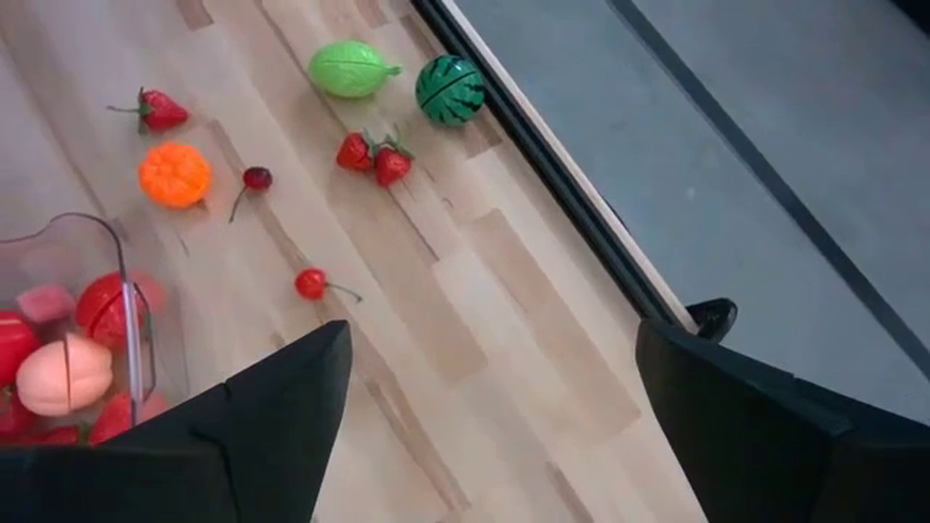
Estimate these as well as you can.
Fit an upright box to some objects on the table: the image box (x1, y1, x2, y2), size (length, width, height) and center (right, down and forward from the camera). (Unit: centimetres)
1. orange toy fruit: [138, 142, 212, 208], [5.0, 5.0, 3.7], [-23.5, -6.7, 39.0] cm
2. green toy watermelon: [416, 55, 485, 126], [5.5, 5.3, 6.0], [-1.5, -14.7, 43.5] cm
3. green toy lime: [308, 41, 401, 97], [7.3, 4.3, 4.5], [-10.3, -16.9, 43.5] cm

